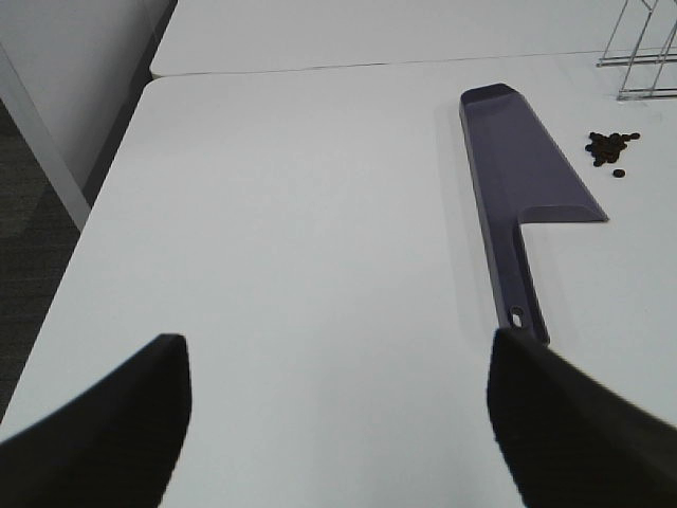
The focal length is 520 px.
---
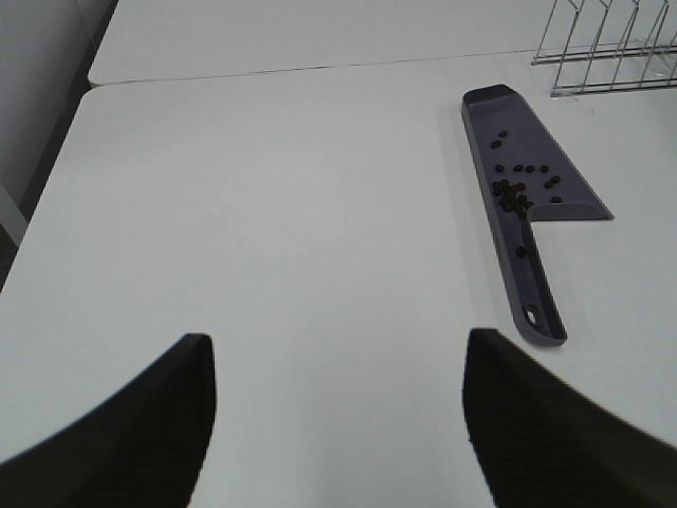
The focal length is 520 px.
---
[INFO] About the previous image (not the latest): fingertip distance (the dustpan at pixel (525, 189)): 17 inches
